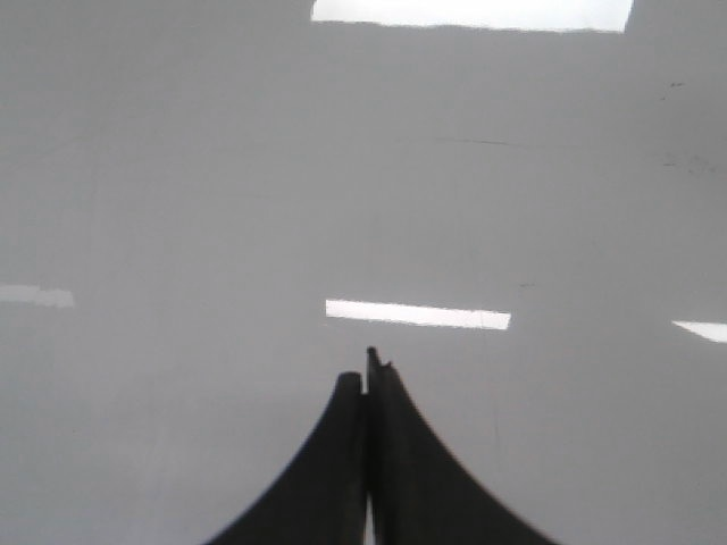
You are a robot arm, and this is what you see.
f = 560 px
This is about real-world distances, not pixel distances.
- point (569,144) ↔ point (244,176) distance: 217mm
- distance from point (569,67) to point (60,438): 408mm
- point (60,438) depth: 351mm
- real distance point (553,100) to point (91,285): 329mm
- point (91,285) distance from viewpoint: 367mm
- point (667,391) depth (from camera): 344mm
- point (569,144) distance to camera: 372mm
- point (244,176) depth (from camera): 376mm
